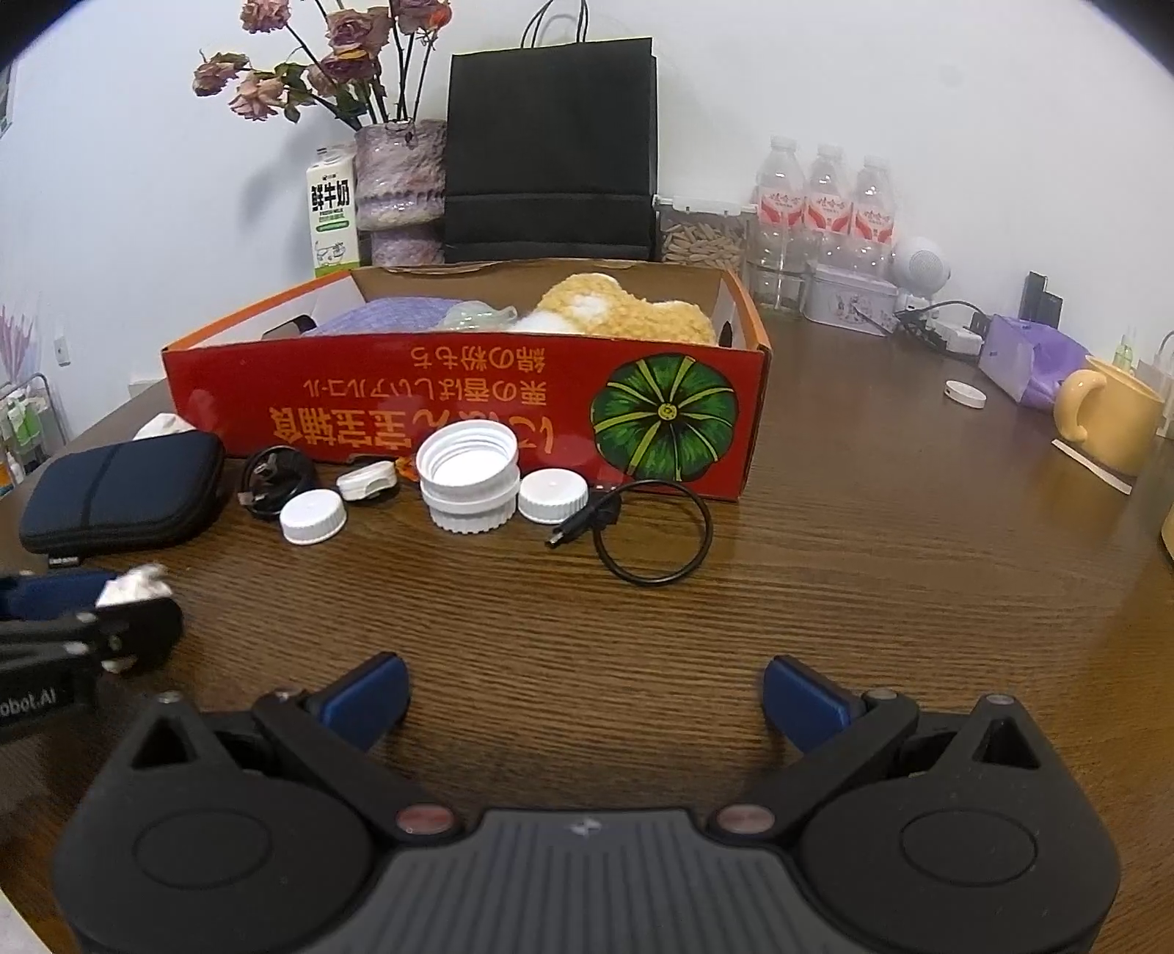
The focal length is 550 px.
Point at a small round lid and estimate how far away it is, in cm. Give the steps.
Pixel: (552, 494)
Edge pixels: (520, 492), (587, 500)
Size in the image = √((587 − 520)² + (500 − 492)²) = 67 px
Actual size ≈ 2.8 cm
Depth = focal length × actual size / size in the image = 550 × 2.8 / 67 = 23.0 cm
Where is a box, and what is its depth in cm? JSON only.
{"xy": [601, 409], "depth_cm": 22.4}
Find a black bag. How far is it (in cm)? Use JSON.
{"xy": [552, 130], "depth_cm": 51.2}
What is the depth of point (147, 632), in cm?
13.5
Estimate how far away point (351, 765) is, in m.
0.066
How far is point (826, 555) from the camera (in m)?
0.214
